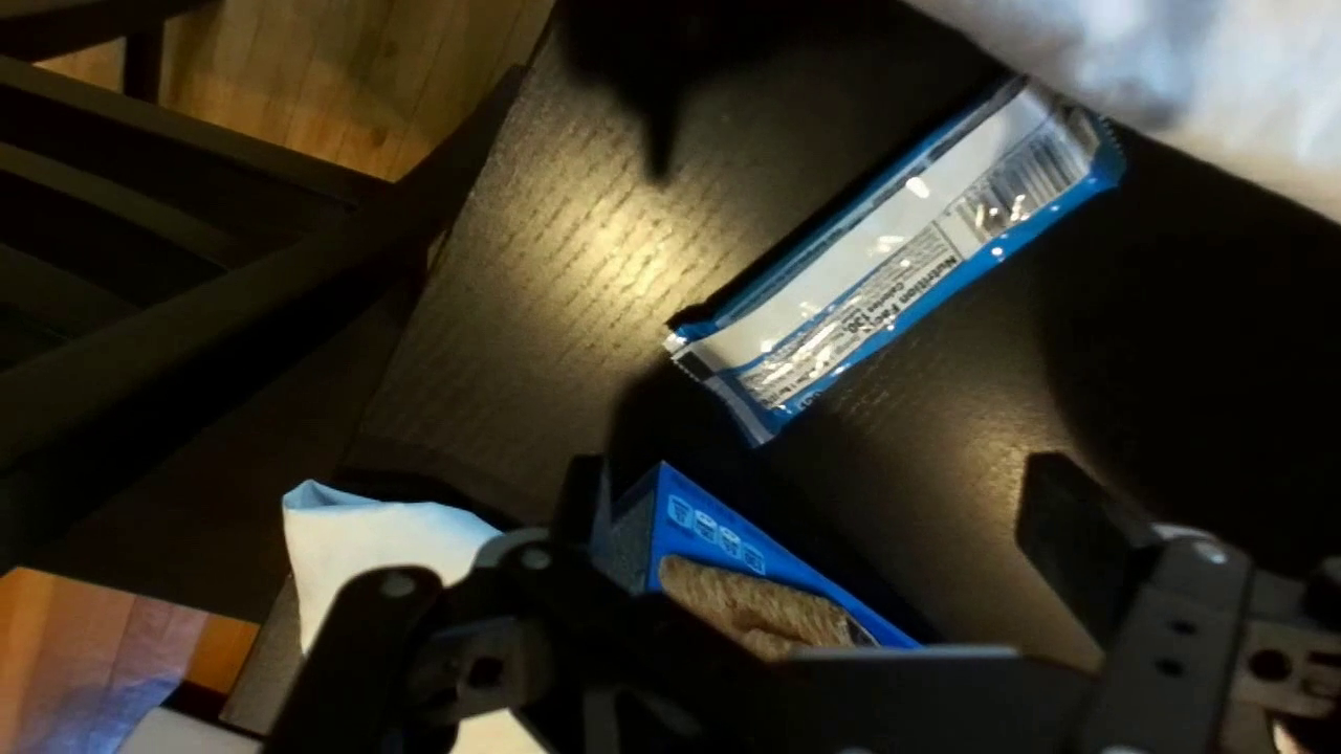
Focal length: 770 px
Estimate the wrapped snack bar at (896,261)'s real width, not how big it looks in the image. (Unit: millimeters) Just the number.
42
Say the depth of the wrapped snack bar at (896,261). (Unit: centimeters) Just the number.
23.4
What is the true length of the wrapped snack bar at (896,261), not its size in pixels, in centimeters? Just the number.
13.8
